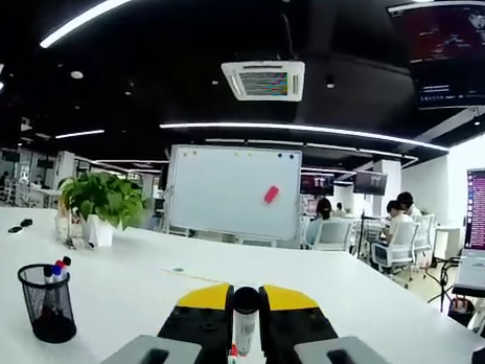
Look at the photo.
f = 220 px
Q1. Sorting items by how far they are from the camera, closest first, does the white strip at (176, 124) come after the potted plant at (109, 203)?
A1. yes

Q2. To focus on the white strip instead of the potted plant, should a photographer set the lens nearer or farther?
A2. farther

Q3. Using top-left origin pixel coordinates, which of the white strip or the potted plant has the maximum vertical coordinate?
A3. the potted plant

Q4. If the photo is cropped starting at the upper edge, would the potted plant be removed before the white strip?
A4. no

